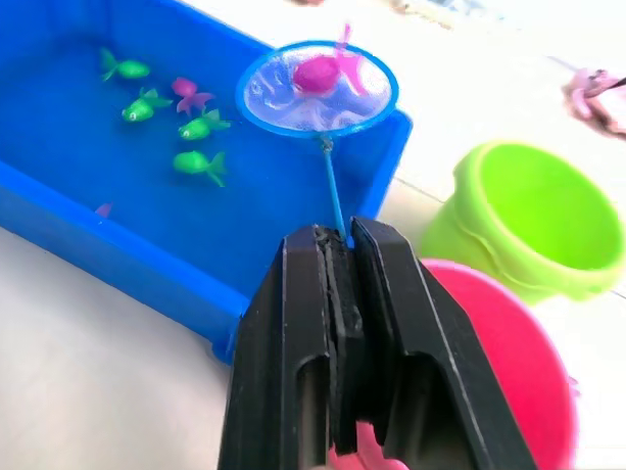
[request] I need to know which is nearer the camera, the spot at (570, 140) or the spot at (300, 84).
[A] the spot at (300, 84) [B] the spot at (570, 140)
[reply] A
[request] Depth to the spot at (483, 149), please.
[A] 15 centimetres [B] 27 centimetres
[reply] B
[request] camera to the spot at (25, 382) distance pls
[A] 35 centimetres [B] 20 centimetres
[reply] B
[request] Please tell me whether the spot at (377, 375) or the spot at (275, 86) is farther from the camera.
[A] the spot at (275, 86) [B] the spot at (377, 375)
[reply] A
[request] What's the distance from my viewpoint to the spot at (504, 306)?
[A] 21 centimetres [B] 38 centimetres
[reply] A
[request] need distance the spot at (25, 382) to the spot at (483, 149)
[A] 49 centimetres [B] 12 centimetres [C] 19 centimetres [D] 30 centimetres
[reply] D
[request] Estimate how far the spot at (504, 306) lies from the spot at (300, 84) in the physical scene.
[A] 32 centimetres [B] 7 centimetres [C] 68 centimetres [D] 15 centimetres
[reply] D
[request] How far off is the spot at (377, 375) from the spot at (275, 86)?
[A] 5 centimetres [B] 16 centimetres [C] 9 centimetres [D] 30 centimetres
[reply] B
